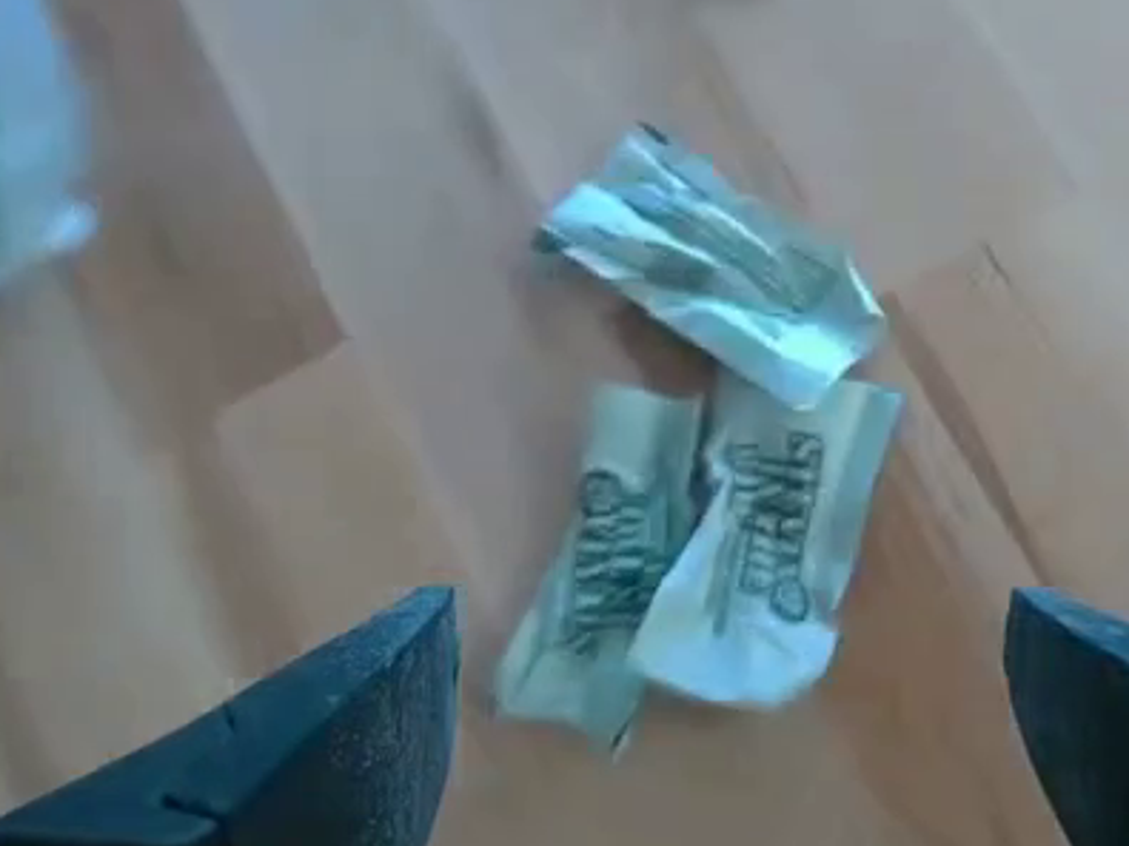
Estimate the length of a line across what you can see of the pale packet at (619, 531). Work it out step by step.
Real size ≈ 6.0 cm
Edge pixels: (557, 719), (664, 397)
Size in pixels = sqrt((664 - 557)^2 + (719 - 397)^2) = 339 px
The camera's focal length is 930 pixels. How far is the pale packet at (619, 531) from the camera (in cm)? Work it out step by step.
Depth = focal length * real size / size in pixels = 930 * 6.0 / 339 = 16.5 cm
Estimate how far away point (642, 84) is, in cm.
18.2
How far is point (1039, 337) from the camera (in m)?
0.17
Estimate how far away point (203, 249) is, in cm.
18.1
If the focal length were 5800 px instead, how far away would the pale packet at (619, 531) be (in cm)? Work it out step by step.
Depth = focal length * real size / size in pixels = 5800 * 6.0 / 339 = 102.7 cm
